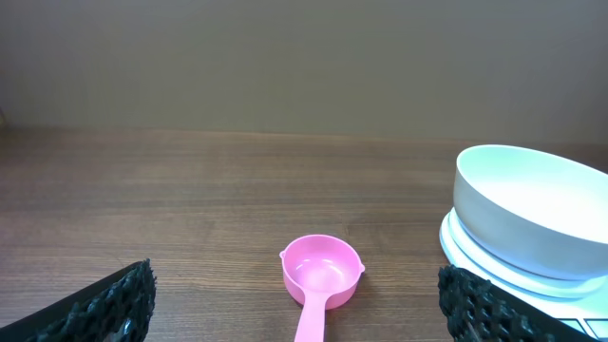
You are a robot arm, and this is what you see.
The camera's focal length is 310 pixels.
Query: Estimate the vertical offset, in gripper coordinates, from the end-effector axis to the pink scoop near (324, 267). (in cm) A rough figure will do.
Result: In the tool frame, the vertical correction needed to align with the pink scoop near (324, 267) is 15 cm down.
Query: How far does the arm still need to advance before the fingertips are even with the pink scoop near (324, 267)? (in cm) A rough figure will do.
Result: Roughly 17 cm ahead of the tips.
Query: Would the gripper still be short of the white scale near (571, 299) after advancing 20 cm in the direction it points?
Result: Nope
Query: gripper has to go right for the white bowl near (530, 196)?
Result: Yep
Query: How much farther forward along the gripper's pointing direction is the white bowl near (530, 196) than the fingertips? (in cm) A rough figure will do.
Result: That'd be 24 cm.
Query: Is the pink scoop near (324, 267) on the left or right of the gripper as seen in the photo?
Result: Right, that's it.
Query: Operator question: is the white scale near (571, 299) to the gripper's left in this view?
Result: Nope
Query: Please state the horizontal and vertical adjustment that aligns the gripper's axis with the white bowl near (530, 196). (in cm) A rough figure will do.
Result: The sideways and vertical offset from the gripper's axis to the white bowl near (530, 196) is 27 cm to the right and 11 cm down.
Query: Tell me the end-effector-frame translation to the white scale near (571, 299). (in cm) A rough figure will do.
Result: Move 24 cm to the right, 15 cm down and 13 cm forward.
